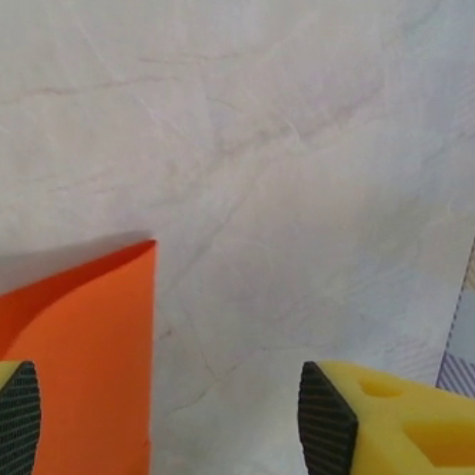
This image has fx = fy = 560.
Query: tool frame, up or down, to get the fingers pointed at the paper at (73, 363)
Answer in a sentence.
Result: You'd move down.
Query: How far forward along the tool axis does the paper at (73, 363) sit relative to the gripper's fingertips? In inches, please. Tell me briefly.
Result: 3.2 inches ahead.
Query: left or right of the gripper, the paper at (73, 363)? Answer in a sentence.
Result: It's left for the paper at (73, 363).
